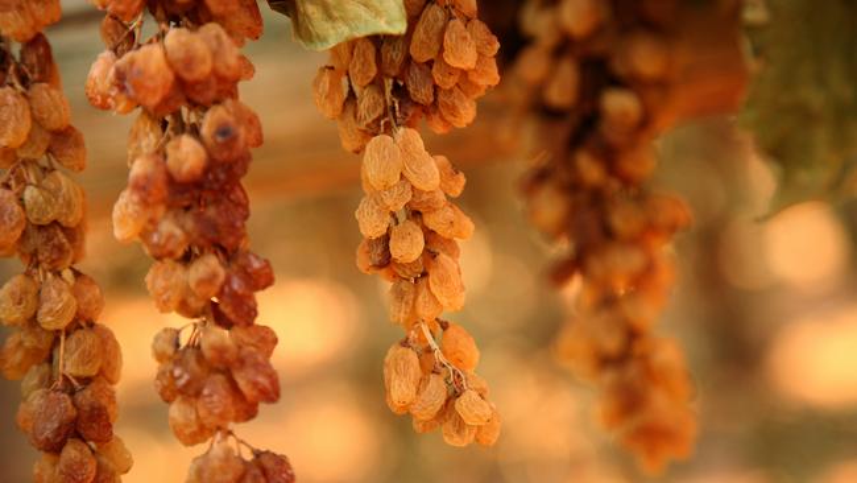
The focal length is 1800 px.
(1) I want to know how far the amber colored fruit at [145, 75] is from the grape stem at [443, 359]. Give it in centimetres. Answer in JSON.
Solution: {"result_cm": 11.4}
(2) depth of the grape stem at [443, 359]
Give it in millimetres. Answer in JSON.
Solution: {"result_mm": 503}
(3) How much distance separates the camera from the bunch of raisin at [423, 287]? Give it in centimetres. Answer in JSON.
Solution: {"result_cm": 50.7}
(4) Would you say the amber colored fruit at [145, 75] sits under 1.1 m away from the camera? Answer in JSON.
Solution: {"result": true}
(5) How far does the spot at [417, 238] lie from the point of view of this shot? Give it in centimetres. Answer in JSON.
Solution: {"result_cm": 50.1}
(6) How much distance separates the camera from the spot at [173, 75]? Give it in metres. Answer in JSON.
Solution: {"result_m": 0.471}
